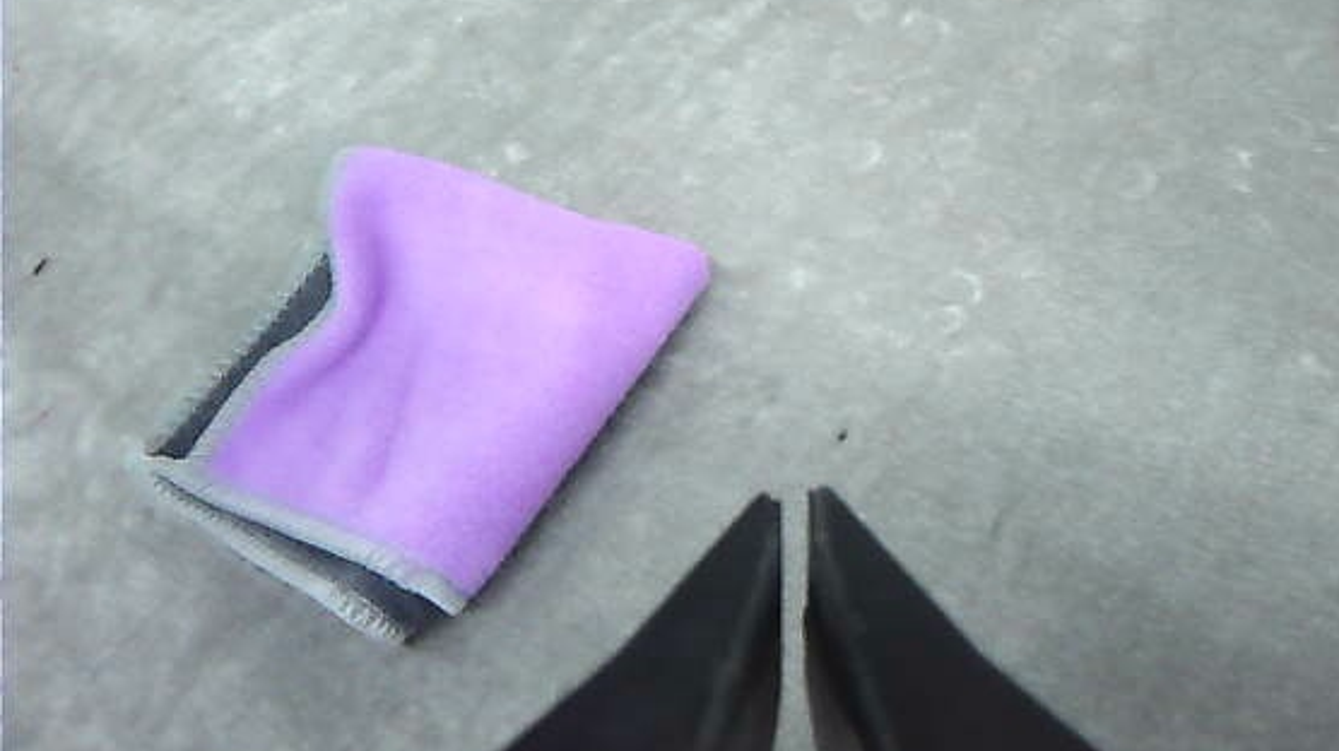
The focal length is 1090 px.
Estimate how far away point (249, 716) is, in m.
0.28
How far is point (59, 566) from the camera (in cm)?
31.8
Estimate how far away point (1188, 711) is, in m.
0.23
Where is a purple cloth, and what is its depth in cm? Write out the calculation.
Position in the image: (494, 318)
Edge pixels: (360, 562), (533, 197)
Size in the image = √((533 − 360)² + (562 − 197)²) = 404 px
Physical size ≈ 11.5 cm
Distance from the camera = focal length × physical size ÷ size in the image = 1090 × 11.5 ÷ 404 = 31.0 cm
